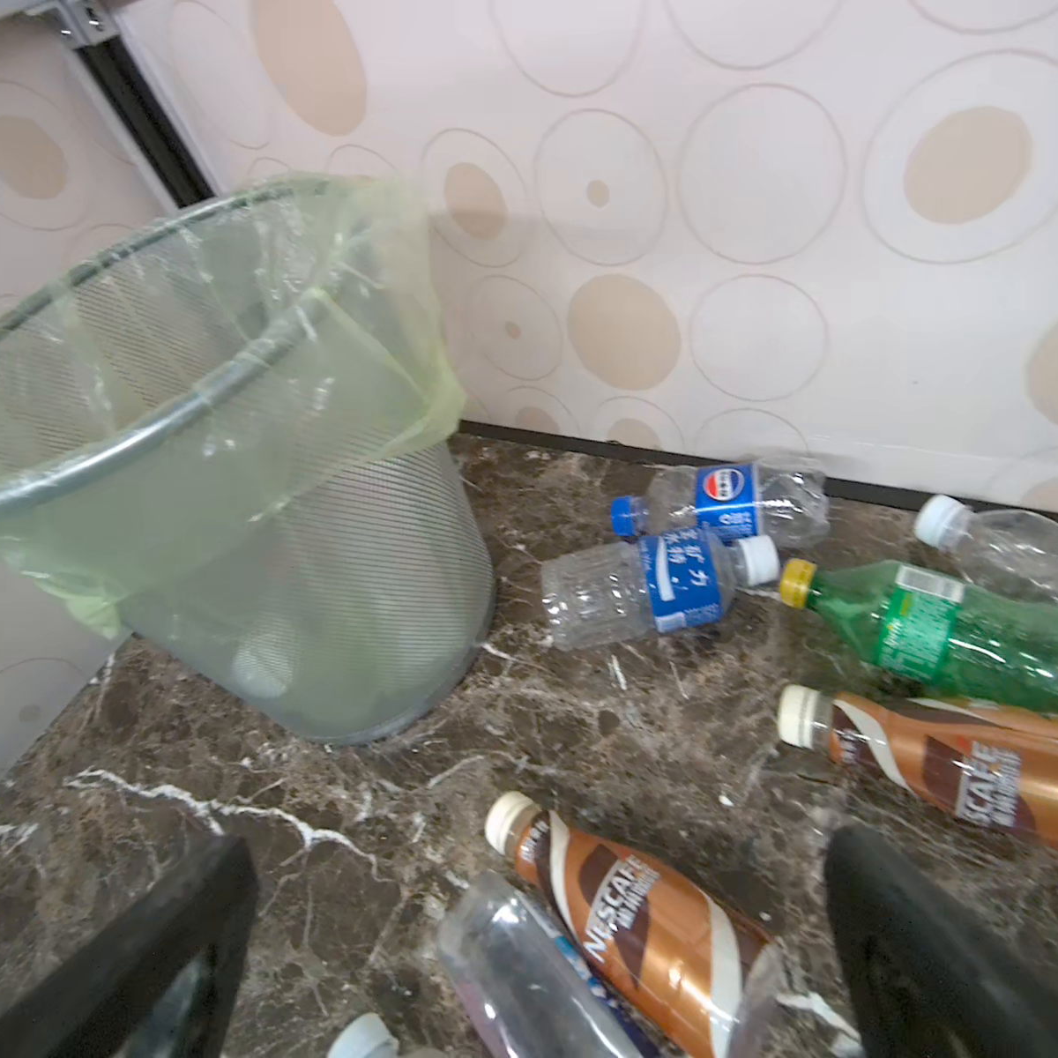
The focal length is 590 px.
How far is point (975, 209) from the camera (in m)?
0.34
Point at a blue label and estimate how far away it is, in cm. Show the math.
Position in the image: (684, 589)
Edges: (671, 532), (692, 626)
Span in pixels = sqrt((692 - 671)^2 + (626 - 532)^2) = 96 px
Actual span: about 6.1 cm
Distance from the camera = focal length * actual span / span in pixels = 590 * 6.1 / 96 = 37.5 cm
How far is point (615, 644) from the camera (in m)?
0.44
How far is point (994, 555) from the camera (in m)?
0.38
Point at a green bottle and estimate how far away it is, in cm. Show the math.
Position in the image: (990, 648)
Edges: (928, 685), (956, 580)
Span in pixels = sqrt((956 - 928)^2 + (685 - 580)^2) = 109 px
Actual span: about 5.7 cm
Distance from the camera = focal length * actual span / span in pixels = 590 * 5.7 / 109 = 30.9 cm
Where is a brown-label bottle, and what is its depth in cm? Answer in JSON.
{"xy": [673, 949], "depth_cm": 26.4}
